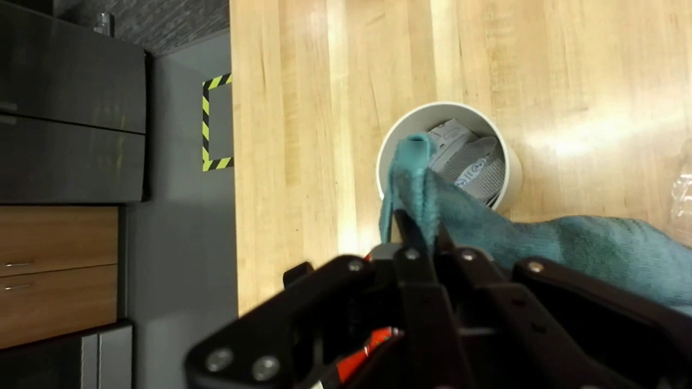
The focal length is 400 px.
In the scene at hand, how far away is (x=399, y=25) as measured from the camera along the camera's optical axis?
0.45 metres

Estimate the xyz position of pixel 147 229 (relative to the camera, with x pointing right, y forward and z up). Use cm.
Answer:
(-115.6, 231.2, -20.6)

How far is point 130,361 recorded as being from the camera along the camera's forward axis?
2323 millimetres

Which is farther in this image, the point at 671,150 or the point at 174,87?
the point at 174,87

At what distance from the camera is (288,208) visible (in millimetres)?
523

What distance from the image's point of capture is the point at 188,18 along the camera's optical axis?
7.038 feet

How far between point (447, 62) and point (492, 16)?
0.06 metres

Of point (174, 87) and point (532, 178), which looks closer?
point (532, 178)

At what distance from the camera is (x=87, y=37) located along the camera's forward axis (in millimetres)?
2123

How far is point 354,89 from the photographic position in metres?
0.48

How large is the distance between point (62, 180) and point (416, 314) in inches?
94.66

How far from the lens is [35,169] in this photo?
6.290 ft

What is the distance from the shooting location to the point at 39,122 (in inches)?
75.84

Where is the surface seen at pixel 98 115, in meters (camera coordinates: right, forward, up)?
(-1.343, 2.153, 0.428)

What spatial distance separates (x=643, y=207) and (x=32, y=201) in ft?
7.74

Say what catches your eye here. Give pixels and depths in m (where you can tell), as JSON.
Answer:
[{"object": "towel", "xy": [573, 249], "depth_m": 0.174}, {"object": "white cup", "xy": [513, 167]}]

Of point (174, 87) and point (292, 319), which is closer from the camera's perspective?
point (292, 319)

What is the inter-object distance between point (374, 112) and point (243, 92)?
22.6 cm
